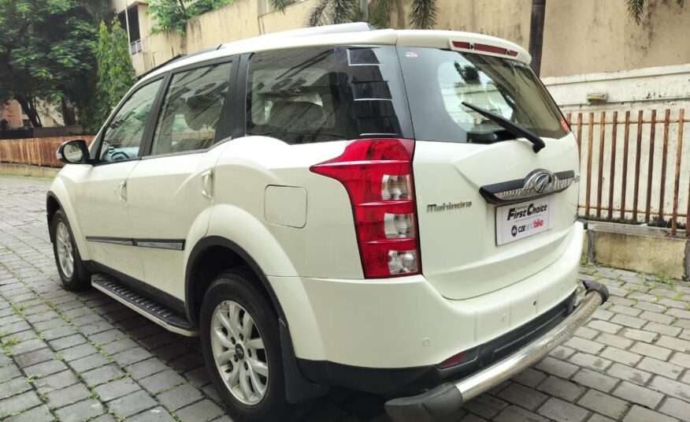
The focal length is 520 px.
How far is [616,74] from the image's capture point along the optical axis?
8633 mm

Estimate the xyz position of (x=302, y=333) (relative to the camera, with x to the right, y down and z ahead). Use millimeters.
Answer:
(-179, 509, 2182)

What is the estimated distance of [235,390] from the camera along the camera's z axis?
2678mm

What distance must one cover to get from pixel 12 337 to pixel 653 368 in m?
4.43

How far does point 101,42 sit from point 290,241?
24.6 m

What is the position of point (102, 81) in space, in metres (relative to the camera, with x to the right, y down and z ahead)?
(-11.46, -6.09, 24.69)

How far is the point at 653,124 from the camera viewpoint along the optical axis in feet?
17.3

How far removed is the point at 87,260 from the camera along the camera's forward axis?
4.35 metres

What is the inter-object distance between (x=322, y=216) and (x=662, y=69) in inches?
319

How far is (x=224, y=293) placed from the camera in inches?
102

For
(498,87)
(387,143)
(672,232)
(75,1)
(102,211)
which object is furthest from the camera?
(75,1)

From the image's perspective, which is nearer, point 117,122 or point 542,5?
point 117,122

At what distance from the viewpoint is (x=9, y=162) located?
2333 cm

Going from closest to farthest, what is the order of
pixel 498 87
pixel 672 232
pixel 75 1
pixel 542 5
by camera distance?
1. pixel 498 87
2. pixel 672 232
3. pixel 542 5
4. pixel 75 1

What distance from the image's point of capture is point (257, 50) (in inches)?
106

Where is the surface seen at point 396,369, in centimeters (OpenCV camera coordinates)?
(20, 62, 204)

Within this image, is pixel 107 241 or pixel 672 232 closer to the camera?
pixel 107 241

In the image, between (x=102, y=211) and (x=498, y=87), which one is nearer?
(x=498, y=87)

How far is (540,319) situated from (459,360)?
0.63 meters

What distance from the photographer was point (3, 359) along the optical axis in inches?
139

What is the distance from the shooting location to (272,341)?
232 cm

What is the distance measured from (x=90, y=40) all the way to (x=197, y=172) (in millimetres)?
30336

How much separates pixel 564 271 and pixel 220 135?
1.92m
